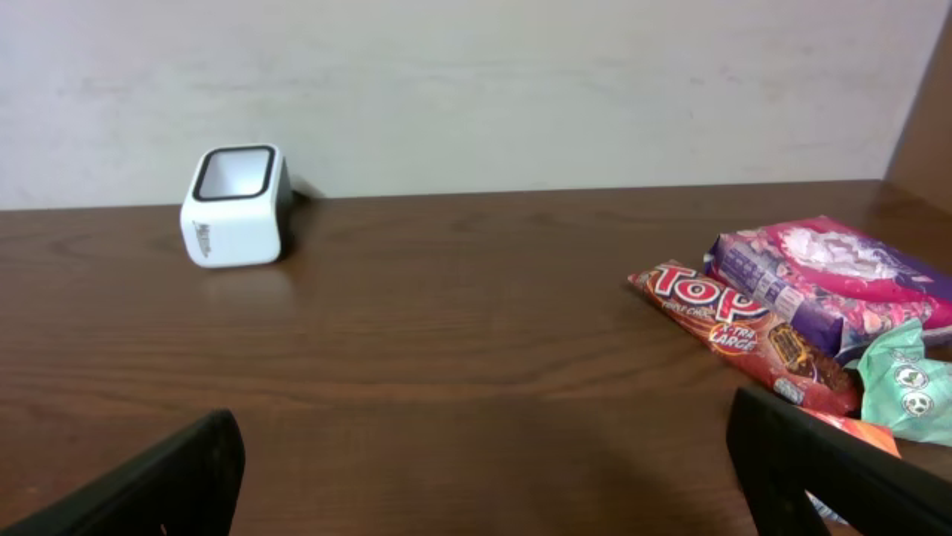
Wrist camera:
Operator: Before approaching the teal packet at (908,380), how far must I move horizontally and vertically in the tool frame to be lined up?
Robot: 0.244 m right; 0.099 m down
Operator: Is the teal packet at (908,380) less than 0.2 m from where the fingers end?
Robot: No
